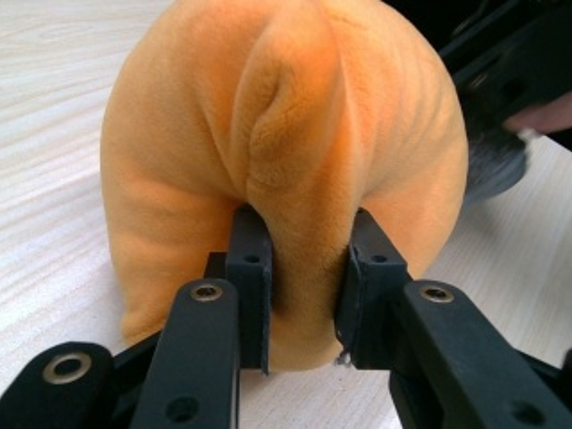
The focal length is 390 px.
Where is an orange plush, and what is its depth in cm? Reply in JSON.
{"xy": [285, 111], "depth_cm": 7.1}
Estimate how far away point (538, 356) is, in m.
0.189
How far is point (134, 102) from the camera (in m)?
0.090
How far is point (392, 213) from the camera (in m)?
0.101
